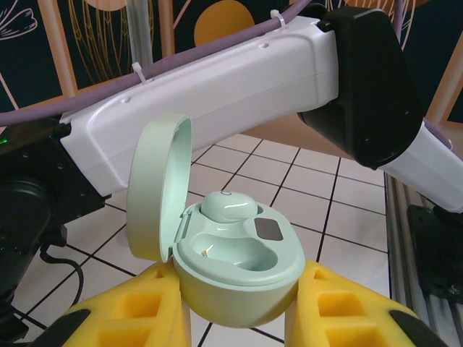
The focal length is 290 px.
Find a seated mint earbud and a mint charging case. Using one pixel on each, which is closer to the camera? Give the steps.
Seated mint earbud: pixel (222, 206), depth ≈ 10.0 cm
Mint charging case: pixel (239, 269), depth ≈ 7.3 cm
Compare the depths: 7.3 < 10.0
Closer to the camera: mint charging case
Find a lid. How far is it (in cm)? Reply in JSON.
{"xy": [160, 173], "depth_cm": 6.3}
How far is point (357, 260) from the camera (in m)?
0.42
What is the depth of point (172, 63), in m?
0.19
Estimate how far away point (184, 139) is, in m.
0.10
